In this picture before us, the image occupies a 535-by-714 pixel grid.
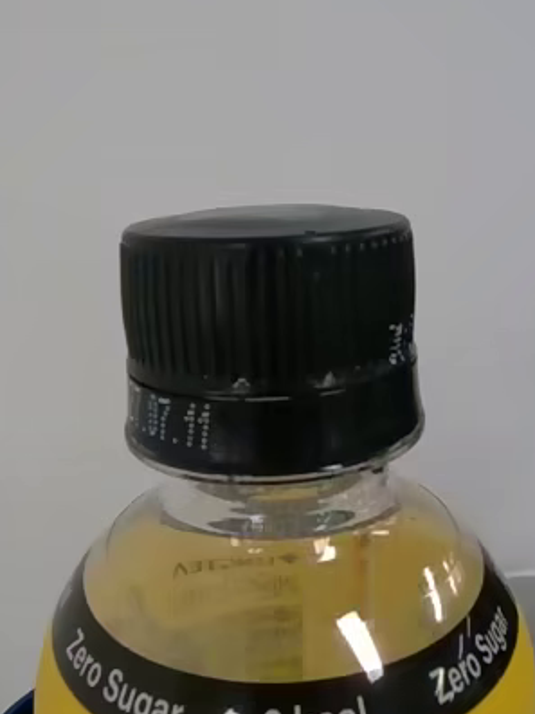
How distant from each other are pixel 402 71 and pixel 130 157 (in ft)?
0.456

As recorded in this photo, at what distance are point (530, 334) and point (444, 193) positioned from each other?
0.128 meters

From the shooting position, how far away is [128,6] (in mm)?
284

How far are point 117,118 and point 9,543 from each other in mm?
190

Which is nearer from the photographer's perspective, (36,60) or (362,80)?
(36,60)

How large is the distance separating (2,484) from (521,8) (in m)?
0.346

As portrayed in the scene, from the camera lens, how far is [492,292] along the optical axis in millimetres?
414

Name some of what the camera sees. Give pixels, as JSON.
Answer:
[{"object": "black cap", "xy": [267, 318]}]

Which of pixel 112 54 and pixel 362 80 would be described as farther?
pixel 362 80

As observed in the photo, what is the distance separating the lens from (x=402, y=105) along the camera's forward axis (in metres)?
0.349

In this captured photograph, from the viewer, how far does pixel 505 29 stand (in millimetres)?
370

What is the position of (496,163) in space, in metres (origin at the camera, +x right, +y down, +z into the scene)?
(0.124, -0.104, 0.386)

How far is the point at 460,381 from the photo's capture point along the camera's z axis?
1.385 ft

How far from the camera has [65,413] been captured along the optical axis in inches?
12.44

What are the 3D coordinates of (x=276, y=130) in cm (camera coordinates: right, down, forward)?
(0.4, -10.0, 32.3)

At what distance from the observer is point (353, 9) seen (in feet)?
1.069

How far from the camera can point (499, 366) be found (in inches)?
17.25
